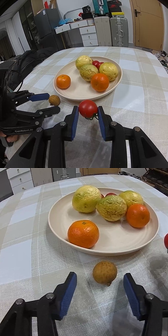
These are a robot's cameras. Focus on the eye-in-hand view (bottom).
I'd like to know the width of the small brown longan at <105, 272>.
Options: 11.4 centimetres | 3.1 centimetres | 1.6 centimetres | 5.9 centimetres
3.1 centimetres
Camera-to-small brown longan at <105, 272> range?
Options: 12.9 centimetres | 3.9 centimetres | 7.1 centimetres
12.9 centimetres
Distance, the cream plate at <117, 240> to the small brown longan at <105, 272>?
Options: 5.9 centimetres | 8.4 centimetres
8.4 centimetres
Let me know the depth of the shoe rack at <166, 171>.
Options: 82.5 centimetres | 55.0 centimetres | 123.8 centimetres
123.8 centimetres
